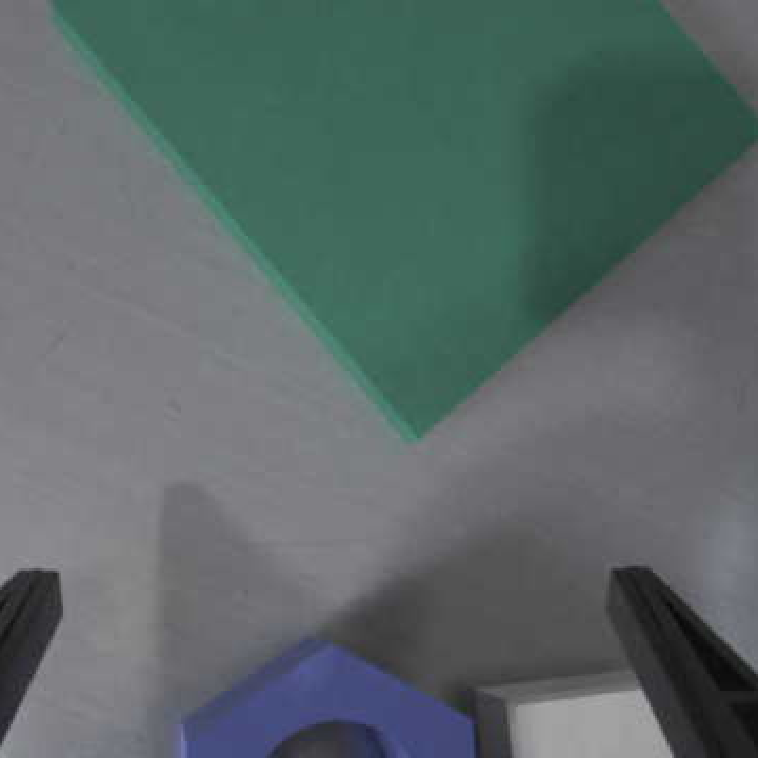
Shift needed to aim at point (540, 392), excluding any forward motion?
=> Right by 3.5 centimetres and up by 0.1 centimetres.
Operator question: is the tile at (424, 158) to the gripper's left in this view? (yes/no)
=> No.
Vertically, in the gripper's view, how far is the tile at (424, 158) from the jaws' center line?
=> Up by 3.9 centimetres.
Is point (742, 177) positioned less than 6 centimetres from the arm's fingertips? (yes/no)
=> No.
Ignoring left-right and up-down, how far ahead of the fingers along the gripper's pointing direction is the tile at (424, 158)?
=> 7.1 centimetres.
